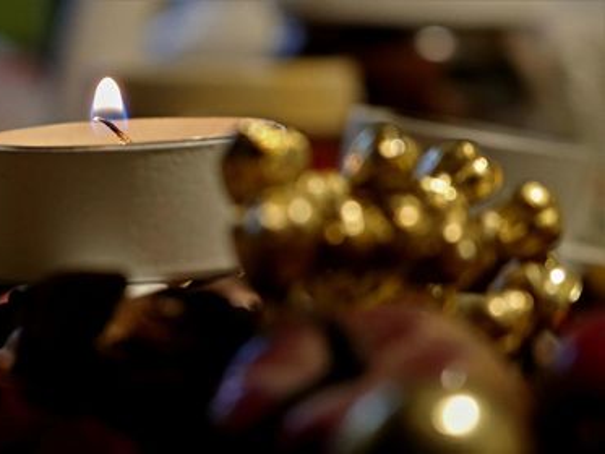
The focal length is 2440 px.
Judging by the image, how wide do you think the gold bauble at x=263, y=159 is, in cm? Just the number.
1.0
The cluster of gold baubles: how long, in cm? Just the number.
4.1
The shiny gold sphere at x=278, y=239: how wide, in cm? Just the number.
1.2
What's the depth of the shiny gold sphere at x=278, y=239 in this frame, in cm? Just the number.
26.5
